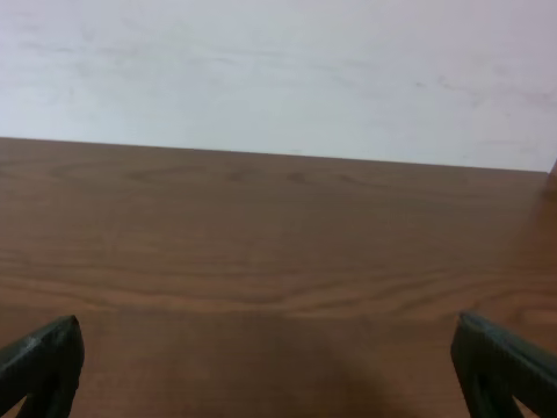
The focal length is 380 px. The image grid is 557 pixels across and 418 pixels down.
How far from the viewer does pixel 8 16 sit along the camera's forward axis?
0.481m

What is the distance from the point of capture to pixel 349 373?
0.925 feet

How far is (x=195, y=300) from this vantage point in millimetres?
326

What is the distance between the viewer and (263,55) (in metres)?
0.518

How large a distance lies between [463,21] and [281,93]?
0.263 m

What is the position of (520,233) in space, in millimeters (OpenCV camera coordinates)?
(302, 31, 478)

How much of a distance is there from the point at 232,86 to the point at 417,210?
0.308m

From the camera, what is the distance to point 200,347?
28.5 cm

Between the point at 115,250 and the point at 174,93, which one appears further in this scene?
the point at 174,93

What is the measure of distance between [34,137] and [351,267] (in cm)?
51.3

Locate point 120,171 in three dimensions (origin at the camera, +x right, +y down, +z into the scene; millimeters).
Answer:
(-216, -51, 504)

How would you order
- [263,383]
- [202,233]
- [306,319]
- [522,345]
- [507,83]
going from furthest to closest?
[507,83] → [202,233] → [306,319] → [263,383] → [522,345]

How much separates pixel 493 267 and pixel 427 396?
20.1 centimetres

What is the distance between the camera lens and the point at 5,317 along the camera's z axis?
0.285m

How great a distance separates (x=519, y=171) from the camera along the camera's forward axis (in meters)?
0.648

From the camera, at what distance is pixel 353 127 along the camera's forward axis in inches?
22.75

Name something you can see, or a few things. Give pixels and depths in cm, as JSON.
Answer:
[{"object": "white wall", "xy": [246, 70], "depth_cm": 52.8}]
